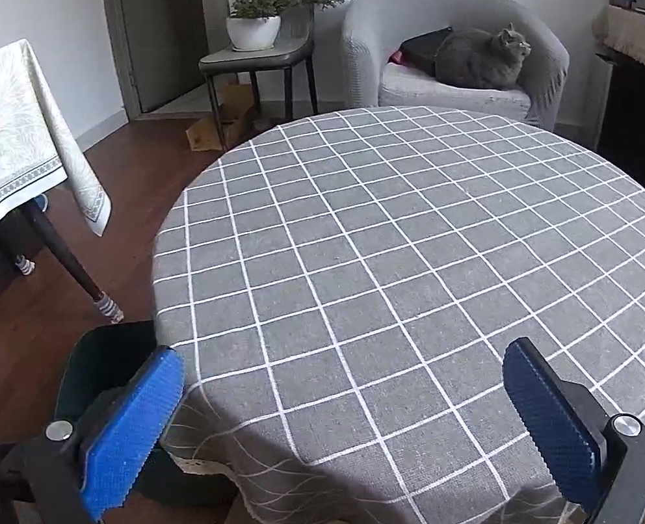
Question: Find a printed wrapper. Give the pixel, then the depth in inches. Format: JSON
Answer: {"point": null, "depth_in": null}

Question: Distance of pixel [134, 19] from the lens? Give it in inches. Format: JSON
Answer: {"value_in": 76.9}

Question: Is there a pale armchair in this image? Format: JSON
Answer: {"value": true}

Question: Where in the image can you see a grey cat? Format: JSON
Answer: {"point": [478, 58]}

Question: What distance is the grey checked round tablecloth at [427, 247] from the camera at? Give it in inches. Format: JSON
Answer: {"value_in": 11.1}

